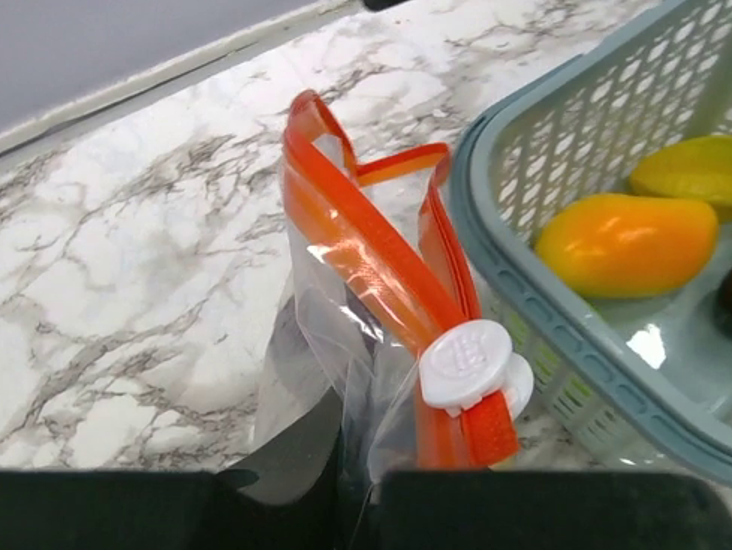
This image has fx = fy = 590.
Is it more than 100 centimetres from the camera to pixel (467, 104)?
nope
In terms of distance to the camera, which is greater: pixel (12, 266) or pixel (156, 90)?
In terms of distance to the camera, between pixel (12, 266) and pixel (156, 90) the larger belongs to pixel (156, 90).
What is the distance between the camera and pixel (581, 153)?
From the viewpoint of this photo, pixel (581, 153) is 33.6 centimetres away.
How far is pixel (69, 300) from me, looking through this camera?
As far as I can tell, pixel (69, 300) is 43.3 centimetres from the camera.
